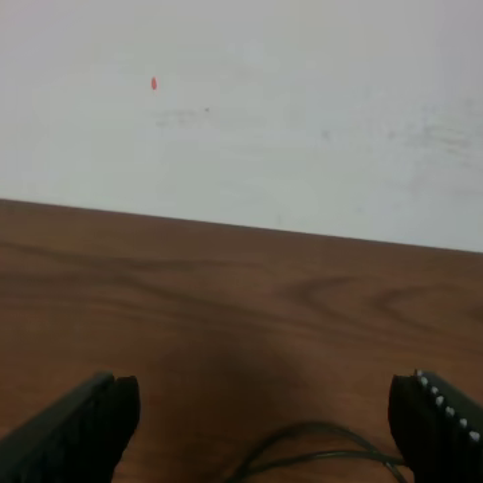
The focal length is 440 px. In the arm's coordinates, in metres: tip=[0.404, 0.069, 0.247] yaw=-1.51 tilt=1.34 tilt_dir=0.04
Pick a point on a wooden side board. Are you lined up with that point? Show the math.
Wooden side board: at (4, 295)
Spot straight below the gripper: below the image
Offset right in the image ≈ -0.244 m
Offset up in the image ≈ 0.252 m
Image right, in the arm's axes = (cos(yaw), sin(yaw)) = (cos(-1.51), sin(-1.51)) = (0.061, -0.998)
Image up, in the arm's axes = (-sin(yaw), cos(yaw)) = (0.998, 0.061)
Move = offset right * image right + offset up * image up = -0.244 * (0.061, -0.998) + 0.252 * (0.998, 0.061) = (0.237, 0.259) m
Target = tip + move = (0.404, 0.069) + (0.237, 0.259) = (0.641, 0.328) m
Distance to move = sqrt(0.237^2 + 0.259^2) = 0.351 m
Lined up (within 0.02 m)? 0.351 >= 0.02, so no
